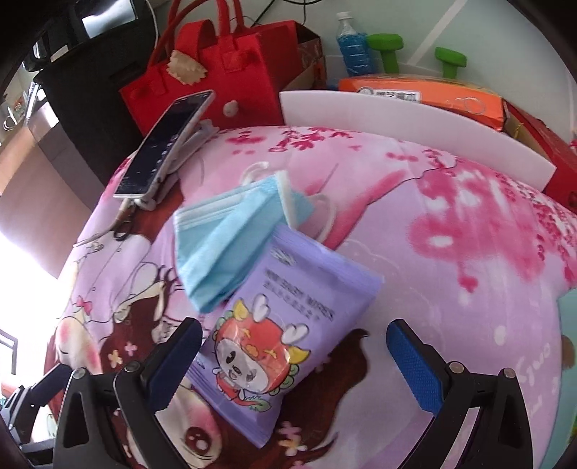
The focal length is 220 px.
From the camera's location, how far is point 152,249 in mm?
157

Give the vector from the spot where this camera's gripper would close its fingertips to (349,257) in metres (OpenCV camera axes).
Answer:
(0.034, -0.035, 0.006)

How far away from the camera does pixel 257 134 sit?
0.230 meters

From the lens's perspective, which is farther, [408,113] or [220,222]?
[408,113]

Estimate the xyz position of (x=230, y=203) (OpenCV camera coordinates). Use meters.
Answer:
(-0.039, -0.033, 0.135)

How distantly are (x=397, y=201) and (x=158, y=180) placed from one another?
21.4 cm

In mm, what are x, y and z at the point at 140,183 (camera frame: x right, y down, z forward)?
(-155, -73, 180)

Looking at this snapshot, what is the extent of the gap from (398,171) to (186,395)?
0.232 metres

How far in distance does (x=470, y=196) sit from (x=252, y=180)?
0.197 meters

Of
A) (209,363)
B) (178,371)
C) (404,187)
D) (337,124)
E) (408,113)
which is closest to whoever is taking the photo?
(178,371)

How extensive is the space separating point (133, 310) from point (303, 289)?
0.128m

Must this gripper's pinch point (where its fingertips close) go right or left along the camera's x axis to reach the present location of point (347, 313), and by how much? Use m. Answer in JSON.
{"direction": "right", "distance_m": 0.023}

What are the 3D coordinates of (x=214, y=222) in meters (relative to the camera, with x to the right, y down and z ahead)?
(-0.048, -0.020, 0.131)

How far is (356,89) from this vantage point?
0.796 feet

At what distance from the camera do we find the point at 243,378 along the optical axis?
9.2 cm

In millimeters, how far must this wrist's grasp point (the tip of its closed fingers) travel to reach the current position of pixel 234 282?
40

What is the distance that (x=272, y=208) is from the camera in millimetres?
116

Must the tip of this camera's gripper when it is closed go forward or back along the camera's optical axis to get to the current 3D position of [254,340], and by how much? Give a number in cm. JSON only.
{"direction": "back", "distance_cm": 3.4}

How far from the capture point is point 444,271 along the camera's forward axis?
0.120 meters

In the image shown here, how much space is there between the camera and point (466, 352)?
9.3 centimetres

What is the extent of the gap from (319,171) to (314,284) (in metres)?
0.114

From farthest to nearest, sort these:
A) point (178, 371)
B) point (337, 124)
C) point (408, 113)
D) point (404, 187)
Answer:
point (337, 124) > point (408, 113) > point (404, 187) > point (178, 371)

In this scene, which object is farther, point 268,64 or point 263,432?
point 268,64

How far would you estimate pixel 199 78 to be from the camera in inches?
8.98

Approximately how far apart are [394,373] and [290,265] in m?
0.080

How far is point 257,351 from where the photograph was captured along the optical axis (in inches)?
3.68

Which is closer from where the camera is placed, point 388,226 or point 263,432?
point 263,432
